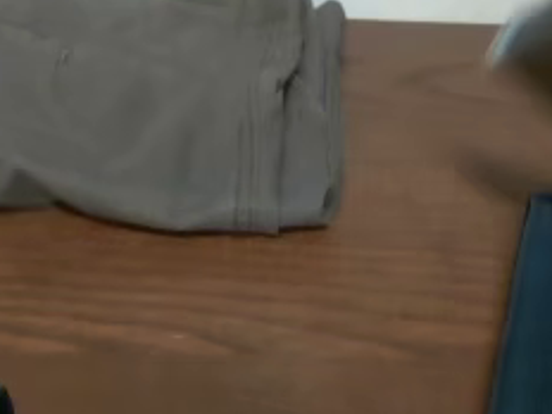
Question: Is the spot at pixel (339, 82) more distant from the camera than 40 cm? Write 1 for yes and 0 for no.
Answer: 1

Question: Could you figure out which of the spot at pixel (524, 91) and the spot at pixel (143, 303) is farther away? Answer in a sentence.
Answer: Between the spot at pixel (524, 91) and the spot at pixel (143, 303), the one lying at greater depth is the spot at pixel (524, 91).

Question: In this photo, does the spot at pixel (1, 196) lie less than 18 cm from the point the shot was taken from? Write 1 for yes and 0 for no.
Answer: 0

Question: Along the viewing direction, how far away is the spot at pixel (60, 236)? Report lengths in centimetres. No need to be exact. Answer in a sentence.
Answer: The spot at pixel (60, 236) is at a depth of 39 cm.

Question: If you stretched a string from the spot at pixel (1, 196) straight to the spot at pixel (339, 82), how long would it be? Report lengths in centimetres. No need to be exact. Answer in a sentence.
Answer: Between the spot at pixel (1, 196) and the spot at pixel (339, 82), the distance is 21 cm.

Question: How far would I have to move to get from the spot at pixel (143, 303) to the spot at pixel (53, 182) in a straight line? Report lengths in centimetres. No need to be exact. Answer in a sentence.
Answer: From the spot at pixel (143, 303) to the spot at pixel (53, 182) it is 8 cm.

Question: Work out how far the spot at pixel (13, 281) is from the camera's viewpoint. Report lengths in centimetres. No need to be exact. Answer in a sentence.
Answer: Relative to the camera, the spot at pixel (13, 281) sits at a depth of 37 cm.

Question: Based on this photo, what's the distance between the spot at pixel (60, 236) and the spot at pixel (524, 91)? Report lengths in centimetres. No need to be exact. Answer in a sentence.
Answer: The vector from the spot at pixel (60, 236) to the spot at pixel (524, 91) has a length of 30 cm.

